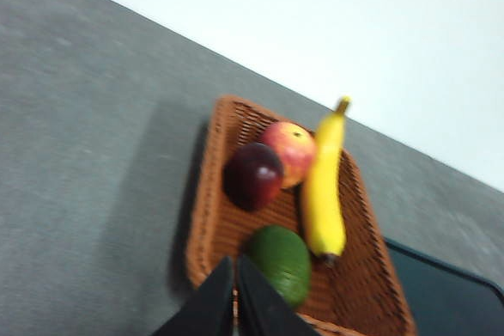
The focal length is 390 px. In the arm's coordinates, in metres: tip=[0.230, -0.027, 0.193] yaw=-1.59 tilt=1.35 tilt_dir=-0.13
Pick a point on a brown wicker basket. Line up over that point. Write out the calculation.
Brown wicker basket: pixel (213, 216)
Going straight down, the gripper lands: below the image
Error right in the image ≈ 0.029 m
Error up in the image ≈ 0.146 m
Image right, in the arm's axes = (cos(yaw), sin(yaw)) = (cos(-1.59), sin(-1.59)) = (-0.019, -1.000)
Image up, in the arm's axes = (-sin(yaw), cos(yaw)) = (1.000, -0.019)
Move = error right * image right + error up * image up = 0.029 * (-0.019, -1.000) + 0.146 * (1.000, -0.019) = (0.145, -0.032) m
New position = tip + move = (0.230, -0.027) + (0.145, -0.032) = (0.375, -0.059) m
Length of the move = sqrt(0.145^2 + (-0.032)^2) = 0.148 m
Lined up before the move (within 0.02 m)? 0.148 >= 0.02, so no
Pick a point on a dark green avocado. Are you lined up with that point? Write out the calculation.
Dark green avocado: pixel (281, 262)
Going straight down, the gripper lands: below the image
Error right in the image ≈ 0.088 m
Error up in the image ≈ 0.123 m
Image right, in the arm's axes = (cos(yaw), sin(yaw)) = (cos(-1.59), sin(-1.59)) = (-0.019, -1.000)
Image up, in the arm's axes = (-sin(yaw), cos(yaw)) = (1.000, -0.019)
Move = error right * image right + error up * image up = 0.088 * (-0.019, -1.000) + 0.123 * (1.000, -0.019) = (0.121, -0.090) m
New position = tip + move = (0.230, -0.027) + (0.121, -0.090) = (0.351, -0.117) m
Length of the move = sqrt(0.121^2 + (-0.090)^2) = 0.151 m
Lined up (within 0.02 m)? 0.151 >= 0.02, so no
